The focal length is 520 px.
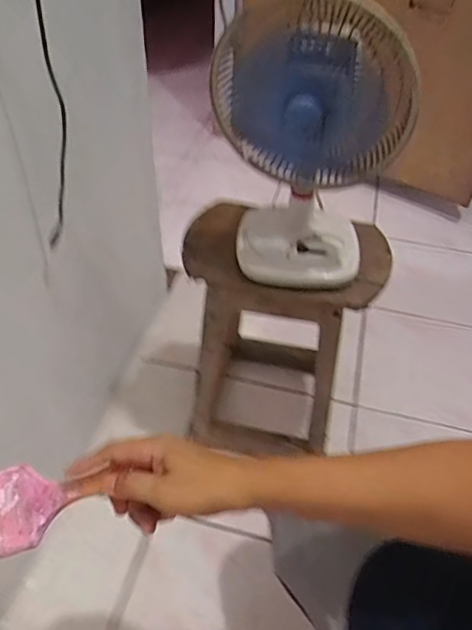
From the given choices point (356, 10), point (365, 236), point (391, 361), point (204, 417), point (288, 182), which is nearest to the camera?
point (356, 10)

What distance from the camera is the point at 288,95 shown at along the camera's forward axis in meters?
0.596

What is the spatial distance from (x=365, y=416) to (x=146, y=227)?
1.920ft

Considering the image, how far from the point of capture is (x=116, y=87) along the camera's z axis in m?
0.783

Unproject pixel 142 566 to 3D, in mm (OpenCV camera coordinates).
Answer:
(-143, 383, 805)

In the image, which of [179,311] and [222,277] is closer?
[222,277]

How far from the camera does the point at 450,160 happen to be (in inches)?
46.04

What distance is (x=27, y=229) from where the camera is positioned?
0.638 m

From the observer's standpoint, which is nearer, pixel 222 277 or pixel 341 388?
pixel 222 277

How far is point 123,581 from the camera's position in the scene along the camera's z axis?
789 millimetres

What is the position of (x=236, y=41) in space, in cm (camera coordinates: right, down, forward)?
(0.1, -31.7, 58.9)

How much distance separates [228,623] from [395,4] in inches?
61.79

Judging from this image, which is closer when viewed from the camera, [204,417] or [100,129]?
[100,129]

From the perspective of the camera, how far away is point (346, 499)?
42.3cm

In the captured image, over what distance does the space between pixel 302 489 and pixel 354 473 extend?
0.044 metres

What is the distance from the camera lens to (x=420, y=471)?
1.366ft

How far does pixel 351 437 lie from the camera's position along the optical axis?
1042mm

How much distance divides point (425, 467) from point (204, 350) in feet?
1.455

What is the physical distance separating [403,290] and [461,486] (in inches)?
47.43

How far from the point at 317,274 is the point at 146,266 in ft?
1.790

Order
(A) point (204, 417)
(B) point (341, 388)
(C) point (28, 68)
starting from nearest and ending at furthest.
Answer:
(C) point (28, 68)
(A) point (204, 417)
(B) point (341, 388)

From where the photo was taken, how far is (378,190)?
156.5 cm

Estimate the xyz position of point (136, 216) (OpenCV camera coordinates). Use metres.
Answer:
(-0.195, -0.195, 1.016)
